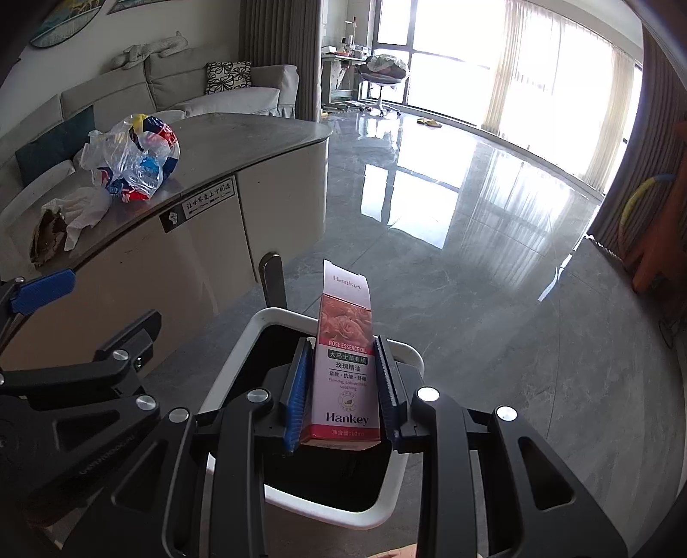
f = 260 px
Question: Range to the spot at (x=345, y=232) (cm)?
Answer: 93.4 centimeters

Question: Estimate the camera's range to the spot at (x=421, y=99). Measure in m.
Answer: 2.997 meters

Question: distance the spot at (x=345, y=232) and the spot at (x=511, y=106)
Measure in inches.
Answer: 126.1 inches

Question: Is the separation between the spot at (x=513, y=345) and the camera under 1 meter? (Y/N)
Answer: Y

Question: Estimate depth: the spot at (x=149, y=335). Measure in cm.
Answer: 10.0 centimeters

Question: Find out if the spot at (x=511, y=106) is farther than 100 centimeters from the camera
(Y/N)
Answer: Y

